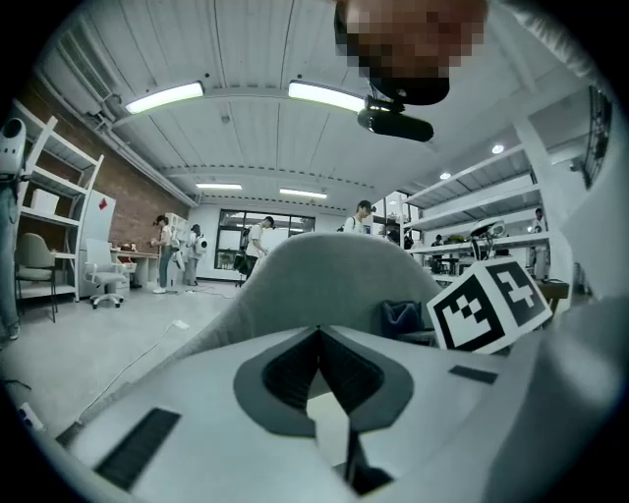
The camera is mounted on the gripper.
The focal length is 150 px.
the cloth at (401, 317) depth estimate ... 0.19 meters
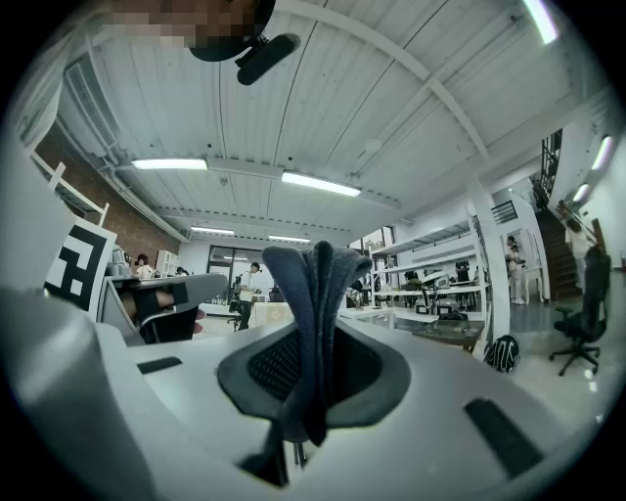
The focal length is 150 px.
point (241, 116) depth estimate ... 1.26 meters
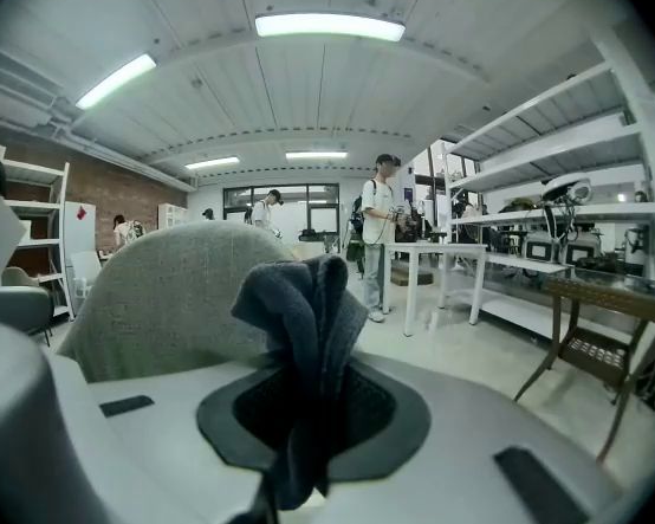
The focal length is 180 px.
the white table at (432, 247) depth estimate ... 1.31 meters
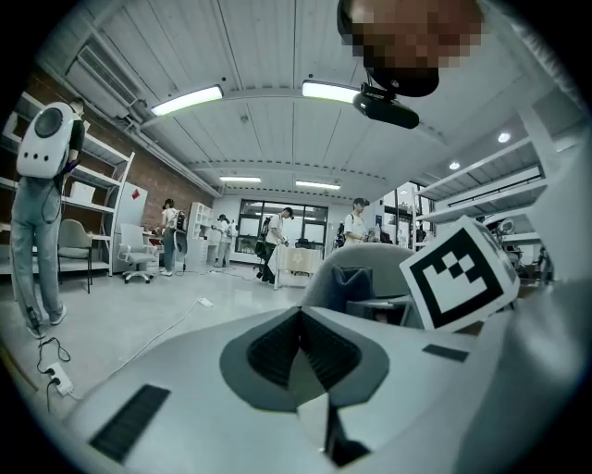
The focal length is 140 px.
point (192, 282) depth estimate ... 2.06 meters
